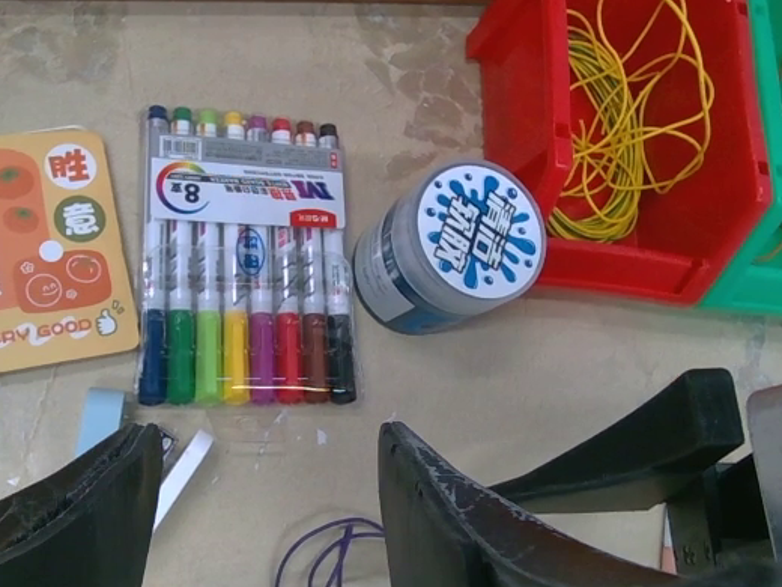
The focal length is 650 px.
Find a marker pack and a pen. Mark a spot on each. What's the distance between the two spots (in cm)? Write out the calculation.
Marker pack: at (245, 265), depth ≈ 29.7 cm
Pen: at (342, 383), depth ≈ 29.9 cm
Gap in the image plane ≈ 7.0 cm
Depth gap = 29.9 − 29.7 = 0.2 cm
Distance = √(gap in the image plane² + depth gap²) = √(7.0² + 0.2²) = 7.0 cm
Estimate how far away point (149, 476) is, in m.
0.133
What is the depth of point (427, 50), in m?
0.365
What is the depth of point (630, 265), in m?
0.321
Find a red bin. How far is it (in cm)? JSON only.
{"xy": [660, 265], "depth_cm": 32.4}
